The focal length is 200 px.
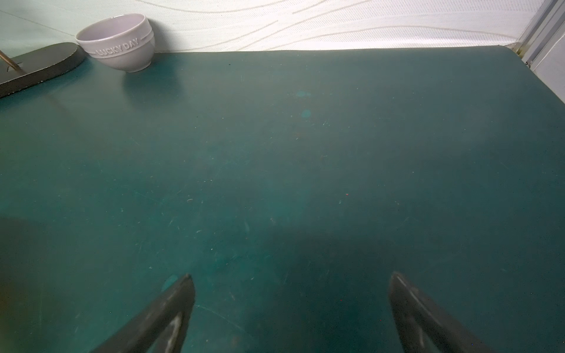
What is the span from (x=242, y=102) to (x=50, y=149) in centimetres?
27.4

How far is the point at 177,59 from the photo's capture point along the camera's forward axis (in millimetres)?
416

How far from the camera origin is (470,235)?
162 millimetres

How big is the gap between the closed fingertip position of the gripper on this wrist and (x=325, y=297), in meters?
0.07

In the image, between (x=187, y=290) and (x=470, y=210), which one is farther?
(x=470, y=210)

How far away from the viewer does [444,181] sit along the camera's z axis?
0.634 feet

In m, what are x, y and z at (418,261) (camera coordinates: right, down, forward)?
(0.105, 0.063, 0.154)

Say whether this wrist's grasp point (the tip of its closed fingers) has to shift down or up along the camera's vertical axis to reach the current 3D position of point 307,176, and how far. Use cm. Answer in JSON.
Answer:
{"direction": "up", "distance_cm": 4.9}

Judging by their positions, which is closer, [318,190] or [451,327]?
[451,327]

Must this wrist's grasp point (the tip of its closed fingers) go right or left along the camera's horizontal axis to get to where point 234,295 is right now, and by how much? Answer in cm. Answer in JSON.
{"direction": "left", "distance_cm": 3.8}

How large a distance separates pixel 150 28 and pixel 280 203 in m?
0.41

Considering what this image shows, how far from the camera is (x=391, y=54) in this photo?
34.9cm

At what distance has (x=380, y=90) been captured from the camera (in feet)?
0.95

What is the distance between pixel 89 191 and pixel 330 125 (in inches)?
11.52

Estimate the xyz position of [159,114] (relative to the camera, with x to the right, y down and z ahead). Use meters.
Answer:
(-0.189, -0.085, 0.301)

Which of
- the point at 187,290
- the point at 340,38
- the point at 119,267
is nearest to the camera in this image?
the point at 187,290

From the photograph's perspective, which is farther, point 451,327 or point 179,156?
point 179,156

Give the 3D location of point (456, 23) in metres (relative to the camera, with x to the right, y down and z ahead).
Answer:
(0.275, -0.224, 0.314)

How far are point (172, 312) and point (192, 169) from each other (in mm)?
173

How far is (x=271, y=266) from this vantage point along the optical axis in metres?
0.16

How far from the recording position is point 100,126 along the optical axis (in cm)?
29.6

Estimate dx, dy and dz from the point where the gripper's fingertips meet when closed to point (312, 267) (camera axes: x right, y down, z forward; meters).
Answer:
(0.023, 0.018, 0.063)

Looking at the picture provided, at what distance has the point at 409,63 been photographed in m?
0.33

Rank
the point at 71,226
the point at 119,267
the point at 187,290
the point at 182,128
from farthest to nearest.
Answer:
the point at 182,128 → the point at 71,226 → the point at 119,267 → the point at 187,290

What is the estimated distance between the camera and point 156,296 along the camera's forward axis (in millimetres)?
155

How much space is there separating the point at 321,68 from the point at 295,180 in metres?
0.23

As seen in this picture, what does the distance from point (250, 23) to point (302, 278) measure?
1.369ft
